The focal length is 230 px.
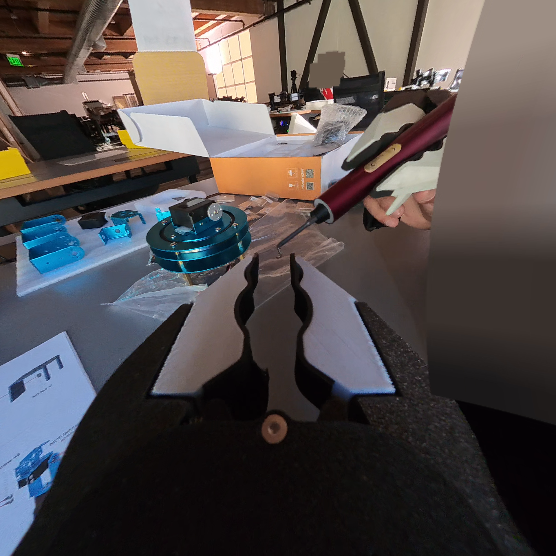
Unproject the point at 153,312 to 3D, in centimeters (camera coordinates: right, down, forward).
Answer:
(-14.6, 4.0, 27.4)

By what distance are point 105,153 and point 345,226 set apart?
1.675m

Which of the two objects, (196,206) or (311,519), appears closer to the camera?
(311,519)

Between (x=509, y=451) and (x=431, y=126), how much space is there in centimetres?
22.4

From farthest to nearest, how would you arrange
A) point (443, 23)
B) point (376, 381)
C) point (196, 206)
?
point (443, 23)
point (196, 206)
point (376, 381)

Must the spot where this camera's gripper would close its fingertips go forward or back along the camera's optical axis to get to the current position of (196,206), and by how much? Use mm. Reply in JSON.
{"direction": "forward", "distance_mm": 108}

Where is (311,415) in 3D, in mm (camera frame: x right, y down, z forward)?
(25, 103, 175)

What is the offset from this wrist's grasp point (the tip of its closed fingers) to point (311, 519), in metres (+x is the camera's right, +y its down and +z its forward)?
(0.006, 0.056, -0.113)

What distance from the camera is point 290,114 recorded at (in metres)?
3.030

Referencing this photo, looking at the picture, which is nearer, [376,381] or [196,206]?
[376,381]

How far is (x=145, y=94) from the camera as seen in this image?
1.071 meters

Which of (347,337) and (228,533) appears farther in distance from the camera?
(347,337)

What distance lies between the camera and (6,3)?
13.896 ft

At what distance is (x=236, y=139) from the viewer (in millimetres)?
718

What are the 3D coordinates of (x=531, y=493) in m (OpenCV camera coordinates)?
(0.151, 0.128, 0.139)

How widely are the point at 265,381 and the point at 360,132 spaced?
0.709 meters

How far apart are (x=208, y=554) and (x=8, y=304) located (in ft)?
1.484

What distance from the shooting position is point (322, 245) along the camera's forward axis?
353mm

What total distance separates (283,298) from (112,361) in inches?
7.28

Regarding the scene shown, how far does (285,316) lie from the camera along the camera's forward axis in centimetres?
25.4

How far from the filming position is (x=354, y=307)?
92mm

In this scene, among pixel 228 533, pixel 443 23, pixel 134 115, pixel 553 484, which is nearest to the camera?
pixel 228 533

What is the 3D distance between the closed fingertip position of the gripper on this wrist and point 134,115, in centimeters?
71.3

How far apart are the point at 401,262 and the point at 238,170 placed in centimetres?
41.7

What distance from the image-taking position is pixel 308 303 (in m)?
0.097

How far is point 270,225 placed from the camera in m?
0.426

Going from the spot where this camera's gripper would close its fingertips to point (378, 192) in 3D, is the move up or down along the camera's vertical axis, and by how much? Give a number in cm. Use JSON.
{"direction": "up", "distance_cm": 4.0}
